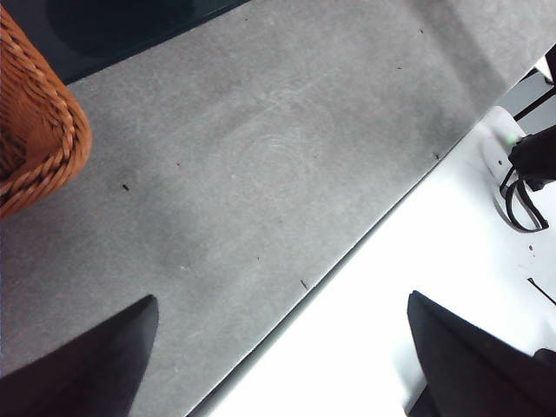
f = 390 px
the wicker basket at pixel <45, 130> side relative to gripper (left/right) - left
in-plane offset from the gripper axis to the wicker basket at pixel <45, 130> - left: 14.0 cm; up: 3.3 cm
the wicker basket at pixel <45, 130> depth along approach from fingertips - 12.8 cm
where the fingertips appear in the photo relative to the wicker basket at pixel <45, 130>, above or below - below
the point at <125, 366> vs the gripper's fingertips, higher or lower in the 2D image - lower
